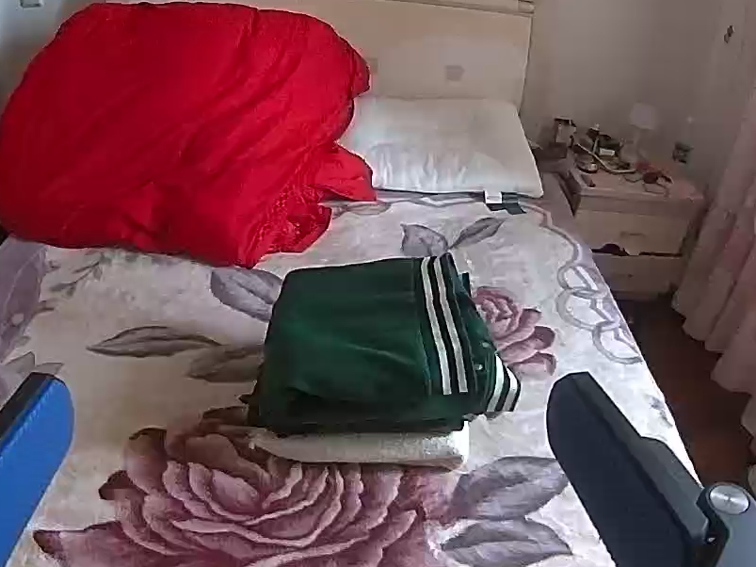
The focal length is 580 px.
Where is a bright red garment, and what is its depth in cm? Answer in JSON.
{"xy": [168, 129], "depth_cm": 113.5}
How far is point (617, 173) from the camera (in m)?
1.841
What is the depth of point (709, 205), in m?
1.821
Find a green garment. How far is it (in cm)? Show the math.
Pixel: (367, 346)
Endpoints: (263, 356), (490, 338)
Size in pixels = √((490 - 263)² + (356 - 338)²) = 228 px
Physical size ≈ 29.7 cm
Distance = focal length · physical size / size in pixels = 580 · 29.7 / 228 = 75.6 cm
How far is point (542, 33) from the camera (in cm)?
160.6
